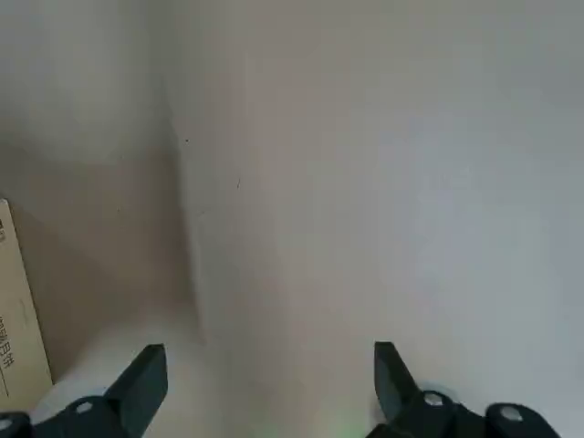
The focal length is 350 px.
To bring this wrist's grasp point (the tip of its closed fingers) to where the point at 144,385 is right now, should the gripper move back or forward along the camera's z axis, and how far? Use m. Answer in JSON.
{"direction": "back", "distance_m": 0.037}

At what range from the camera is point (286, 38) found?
503mm

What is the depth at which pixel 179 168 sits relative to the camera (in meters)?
0.540

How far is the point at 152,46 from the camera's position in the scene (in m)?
0.496

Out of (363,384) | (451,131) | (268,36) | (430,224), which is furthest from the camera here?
(363,384)

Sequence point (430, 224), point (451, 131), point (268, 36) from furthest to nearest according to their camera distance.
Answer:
1. point (430, 224)
2. point (451, 131)
3. point (268, 36)

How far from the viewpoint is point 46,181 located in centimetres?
53.2

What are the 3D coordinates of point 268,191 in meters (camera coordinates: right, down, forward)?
(-0.038, -0.046, 0.557)

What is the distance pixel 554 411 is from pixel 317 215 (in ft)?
2.063

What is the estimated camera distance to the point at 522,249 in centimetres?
60.6

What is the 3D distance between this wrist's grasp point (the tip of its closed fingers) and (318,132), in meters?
0.429

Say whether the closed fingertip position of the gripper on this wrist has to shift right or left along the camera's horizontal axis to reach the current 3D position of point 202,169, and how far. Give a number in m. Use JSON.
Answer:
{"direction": "left", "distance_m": 0.131}

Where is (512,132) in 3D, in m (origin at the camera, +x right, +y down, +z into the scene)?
(0.346, -0.139, 0.554)

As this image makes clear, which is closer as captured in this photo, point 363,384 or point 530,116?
point 530,116

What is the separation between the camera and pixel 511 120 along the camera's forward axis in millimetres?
550

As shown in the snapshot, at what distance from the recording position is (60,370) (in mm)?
611

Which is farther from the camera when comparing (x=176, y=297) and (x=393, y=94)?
(x=176, y=297)

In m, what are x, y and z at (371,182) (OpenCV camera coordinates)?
(0.125, -0.060, 0.562)

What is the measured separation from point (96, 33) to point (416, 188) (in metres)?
0.523

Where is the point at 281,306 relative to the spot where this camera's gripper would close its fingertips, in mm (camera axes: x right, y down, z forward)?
(-12, 93, 452)

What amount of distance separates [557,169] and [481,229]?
15.3cm

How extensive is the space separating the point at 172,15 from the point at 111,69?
0.376ft

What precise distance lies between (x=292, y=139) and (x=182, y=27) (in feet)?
0.716

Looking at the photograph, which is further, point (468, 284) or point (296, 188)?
point (468, 284)

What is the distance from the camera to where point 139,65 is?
1.644ft

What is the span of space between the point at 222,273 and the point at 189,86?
0.967 feet

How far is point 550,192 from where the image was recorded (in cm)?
58.2
